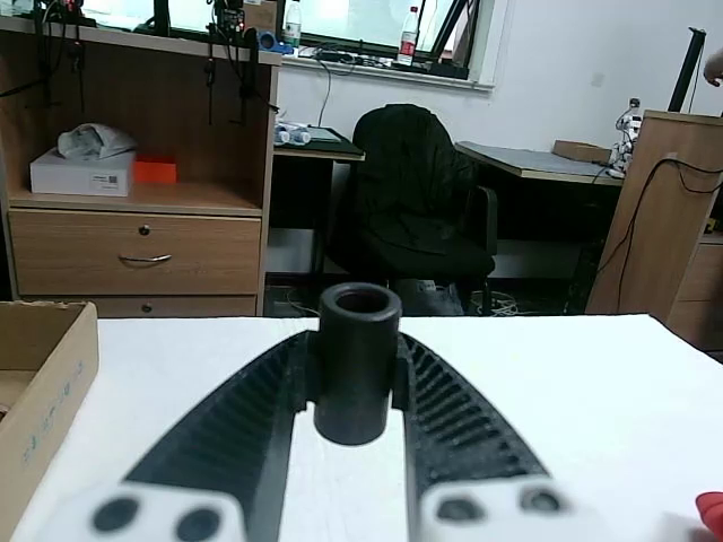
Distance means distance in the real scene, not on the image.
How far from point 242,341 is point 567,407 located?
24.6 centimetres

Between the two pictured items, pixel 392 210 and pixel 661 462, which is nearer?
pixel 661 462

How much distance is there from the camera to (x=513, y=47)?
2098 millimetres

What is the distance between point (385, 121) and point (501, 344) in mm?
1472

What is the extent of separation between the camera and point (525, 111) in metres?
2.21

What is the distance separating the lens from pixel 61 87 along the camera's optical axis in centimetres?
123.0

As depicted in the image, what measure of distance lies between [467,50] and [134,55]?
4.546ft

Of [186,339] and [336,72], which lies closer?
[186,339]

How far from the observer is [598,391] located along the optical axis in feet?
1.29

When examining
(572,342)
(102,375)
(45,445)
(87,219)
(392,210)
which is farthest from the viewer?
(392,210)

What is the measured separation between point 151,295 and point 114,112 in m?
0.49

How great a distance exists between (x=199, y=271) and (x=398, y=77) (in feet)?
4.14

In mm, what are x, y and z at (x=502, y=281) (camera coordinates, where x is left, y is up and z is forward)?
(-598, -47, 2328)

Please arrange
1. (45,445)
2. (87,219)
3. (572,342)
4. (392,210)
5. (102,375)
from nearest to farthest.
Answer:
(45,445), (102,375), (572,342), (87,219), (392,210)

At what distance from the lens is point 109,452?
0.27m

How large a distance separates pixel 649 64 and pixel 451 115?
3.071 feet

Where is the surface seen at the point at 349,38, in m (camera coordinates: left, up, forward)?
(0.086, 0.922, 2.025)

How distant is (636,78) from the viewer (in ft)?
7.44

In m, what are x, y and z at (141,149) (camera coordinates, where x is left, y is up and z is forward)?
(0.601, 0.319, 1.339)

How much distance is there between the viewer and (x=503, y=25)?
80.73 inches

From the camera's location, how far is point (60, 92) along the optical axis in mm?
1235

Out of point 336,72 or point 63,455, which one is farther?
point 336,72

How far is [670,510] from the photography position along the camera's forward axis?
0.29m
